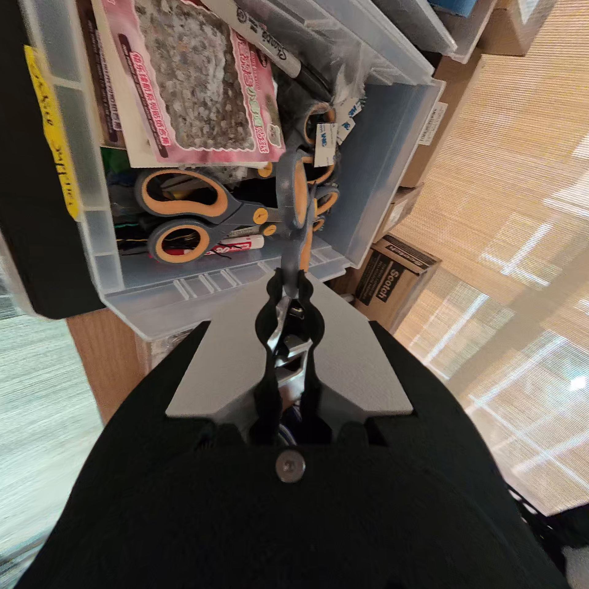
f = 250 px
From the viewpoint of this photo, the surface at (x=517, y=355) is 21.3 in away.
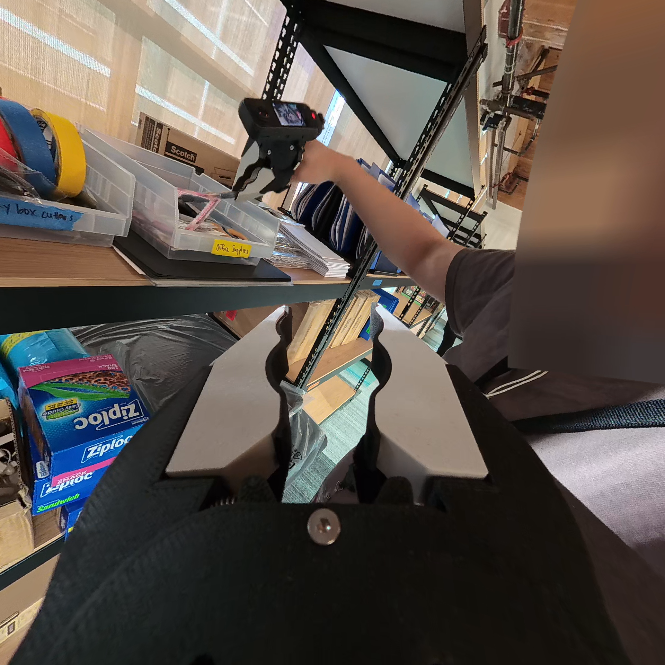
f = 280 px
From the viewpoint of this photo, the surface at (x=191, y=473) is 2.5 in away.
